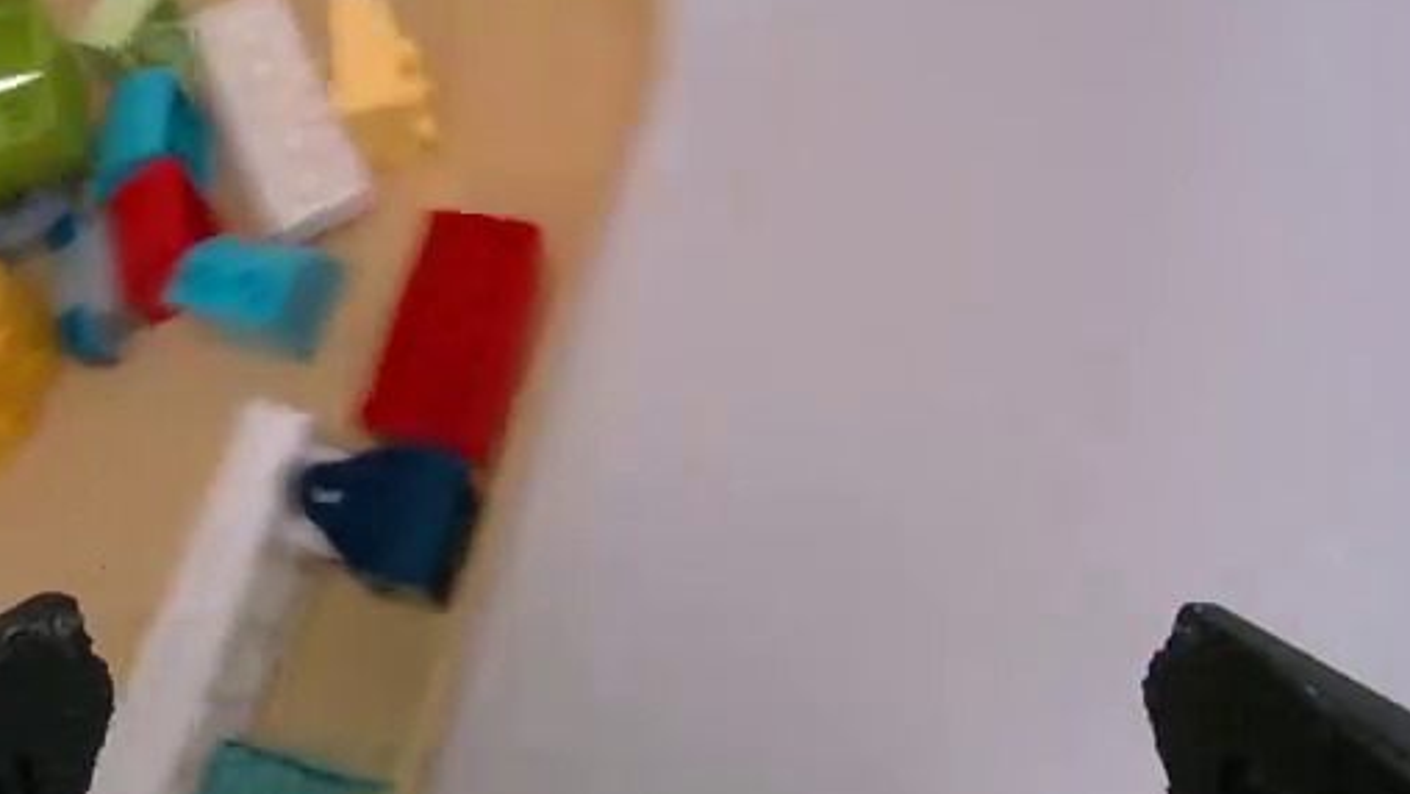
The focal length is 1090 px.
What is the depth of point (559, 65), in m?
0.34
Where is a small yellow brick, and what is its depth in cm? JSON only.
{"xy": [381, 73], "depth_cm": 31.3}
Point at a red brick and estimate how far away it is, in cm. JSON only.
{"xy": [456, 331], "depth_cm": 27.8}
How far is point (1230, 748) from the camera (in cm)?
8.3
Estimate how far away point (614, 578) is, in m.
0.27
